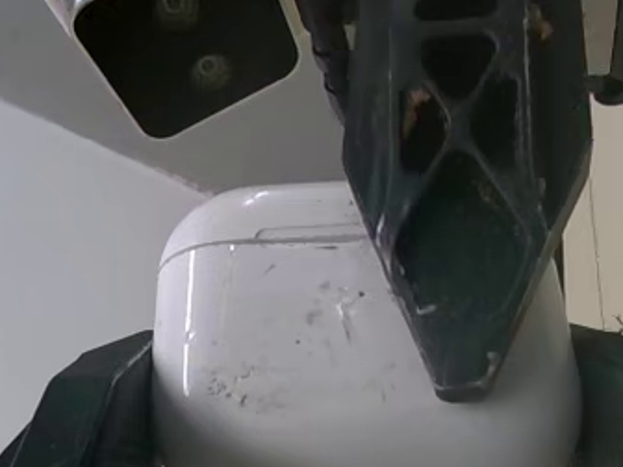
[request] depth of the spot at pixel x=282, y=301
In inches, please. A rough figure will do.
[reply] 3 inches, roughly.
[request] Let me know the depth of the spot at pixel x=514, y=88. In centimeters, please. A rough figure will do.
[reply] Depth: 7 centimeters.
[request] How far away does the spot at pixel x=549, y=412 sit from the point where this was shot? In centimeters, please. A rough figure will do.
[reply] That's 8 centimeters.
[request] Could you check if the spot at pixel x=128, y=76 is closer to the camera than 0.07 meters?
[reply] no
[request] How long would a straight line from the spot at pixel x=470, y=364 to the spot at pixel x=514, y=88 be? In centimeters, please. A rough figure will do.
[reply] Just about 3 centimeters.
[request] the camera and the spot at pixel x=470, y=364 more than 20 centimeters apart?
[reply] no
